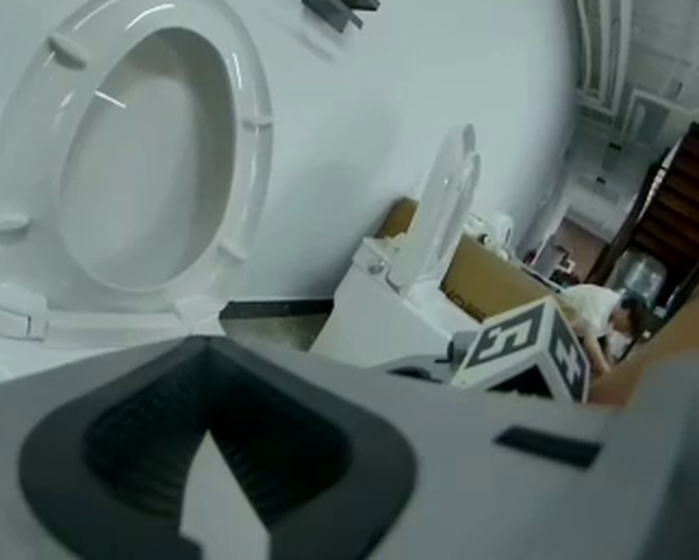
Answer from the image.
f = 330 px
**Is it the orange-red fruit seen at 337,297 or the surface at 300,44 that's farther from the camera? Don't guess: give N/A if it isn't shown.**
N/A

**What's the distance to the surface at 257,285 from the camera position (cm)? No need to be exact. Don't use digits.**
one hundred eighteen centimetres

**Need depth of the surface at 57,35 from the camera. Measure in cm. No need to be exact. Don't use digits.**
fifteen centimetres

